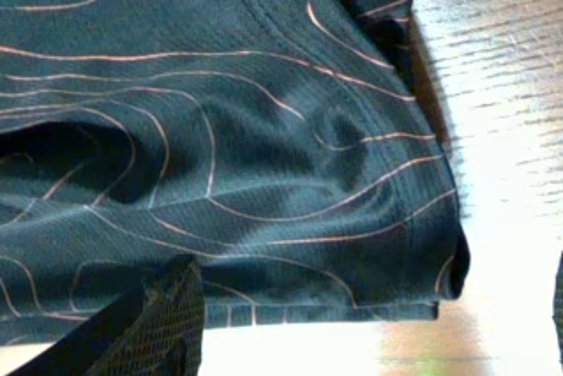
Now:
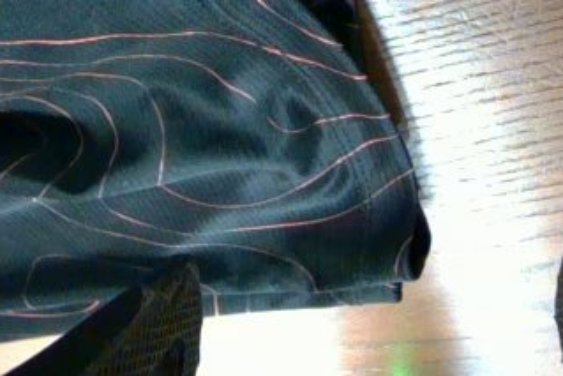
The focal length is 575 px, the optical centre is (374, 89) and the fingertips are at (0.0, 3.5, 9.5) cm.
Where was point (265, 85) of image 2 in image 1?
[314, 103]
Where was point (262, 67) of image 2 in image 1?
[312, 86]
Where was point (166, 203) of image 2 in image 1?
[210, 214]
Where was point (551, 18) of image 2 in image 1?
out of view
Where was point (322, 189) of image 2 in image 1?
[363, 206]
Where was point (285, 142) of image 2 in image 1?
[331, 158]
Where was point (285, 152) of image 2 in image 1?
[330, 169]
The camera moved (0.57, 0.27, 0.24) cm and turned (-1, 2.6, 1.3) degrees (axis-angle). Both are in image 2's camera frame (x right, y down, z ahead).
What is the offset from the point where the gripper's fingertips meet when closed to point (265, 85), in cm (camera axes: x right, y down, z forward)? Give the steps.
Match in image 1: (314, 103)
Lens distortion: small
Without the rotation = (314, 103) rotated by (1, -2.6, -1.3) degrees = (288, 95)
Shift in x = 288 - 265 = 23 px
Pixels from centre = 288 - 374 = -86 px
Depth = (focal length * move right - pixels from centre * move ahead) / shift = (575 * 0.57 - (-86) * 0.24) / 23 = (327.75 - (-20.64)) / 23 = 348.39 / 23 = 15.1 cm
Right of the camera = (x - centre x) * depth / focal length = (265 - 374) * 15.1 / 575 = -2.9 cm
Down from the camera = (y - centre y) * depth / focal length = (85 - 89) * 15.1 / 575 = -0.1 cm
From the fingertips = (right, down, depth) - fingertips = (-2.9, -0.1, 15.1) - (0.0, 3.5, 9.5) = (-2.9, -3.6, 5.6) cm
Would closing now pinch that exact spot? no
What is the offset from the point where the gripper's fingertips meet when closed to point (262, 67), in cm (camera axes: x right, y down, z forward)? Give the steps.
Match in image 1: (312, 86)
Lens distortion: small
Without the rotation = (312, 86) rotated by (1, -2.6, -1.3) degrees = (285, 78)
Shift in x = 285 - 262 = 23 px
Pixels from centre = 285 - 374 = -89 px
Depth = (focal length * move right - pixels from centre * move ahead) / shift = (575 * 0.57 - (-89) * 0.24) / 23 = (327.75 - (-21.36)) / 23 = 349.11 / 23 = 15.2 cm
Right of the camera = (x - centre x) * depth / focal length = (262 - 374) * 15.2 / 575 = -3.0 cm
Down from the camera = (y - centre y) * depth / focal length = (67 - 89) * 15.2 / 575 = -0.6 cm
From the fingertips = (right, down, depth) - fingertips = (-3.0, -0.6, 15.2) - (0.0, 3.5, 9.5) = (-3.0, -4.1, 5.7) cm
Would closing now pinch that exact spot? no
